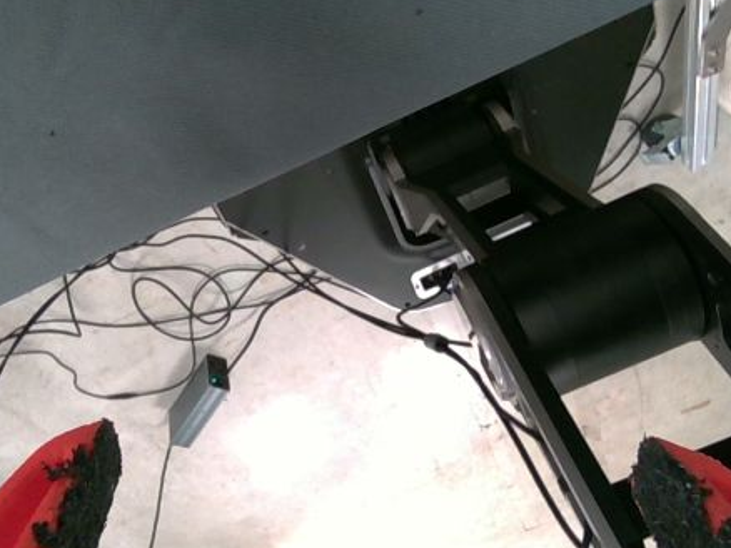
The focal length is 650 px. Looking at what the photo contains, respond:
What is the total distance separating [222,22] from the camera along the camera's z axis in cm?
16.9

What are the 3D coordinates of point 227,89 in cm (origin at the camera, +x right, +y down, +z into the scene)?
(-3.8, -5.1, 18.0)

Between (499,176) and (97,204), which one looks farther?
(499,176)

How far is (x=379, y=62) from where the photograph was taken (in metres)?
0.19

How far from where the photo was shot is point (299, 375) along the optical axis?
58.70 inches

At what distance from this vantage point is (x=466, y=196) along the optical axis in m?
0.80

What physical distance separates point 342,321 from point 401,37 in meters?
1.26

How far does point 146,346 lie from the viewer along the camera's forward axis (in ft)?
4.42

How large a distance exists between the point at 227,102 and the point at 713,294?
391mm

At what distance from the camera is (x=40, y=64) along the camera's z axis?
163 mm

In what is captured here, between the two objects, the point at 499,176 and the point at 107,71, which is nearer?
the point at 107,71

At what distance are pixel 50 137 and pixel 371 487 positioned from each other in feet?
5.79

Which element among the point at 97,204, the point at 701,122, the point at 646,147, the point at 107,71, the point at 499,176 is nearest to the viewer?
the point at 107,71

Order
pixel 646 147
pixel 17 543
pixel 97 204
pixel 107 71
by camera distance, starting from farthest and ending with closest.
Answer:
pixel 646 147
pixel 97 204
pixel 107 71
pixel 17 543

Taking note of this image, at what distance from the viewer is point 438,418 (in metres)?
1.70

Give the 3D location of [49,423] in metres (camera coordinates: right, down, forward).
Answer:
(-0.721, 0.340, 1.413)

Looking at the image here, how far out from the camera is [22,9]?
0.508 ft

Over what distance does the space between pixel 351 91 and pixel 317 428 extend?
149.8 centimetres

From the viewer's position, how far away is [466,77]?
0.20m

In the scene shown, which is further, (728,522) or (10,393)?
(10,393)

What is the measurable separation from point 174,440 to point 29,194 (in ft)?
4.46

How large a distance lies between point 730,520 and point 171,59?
158mm

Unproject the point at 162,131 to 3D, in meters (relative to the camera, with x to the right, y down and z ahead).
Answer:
(-0.058, -0.040, 0.182)
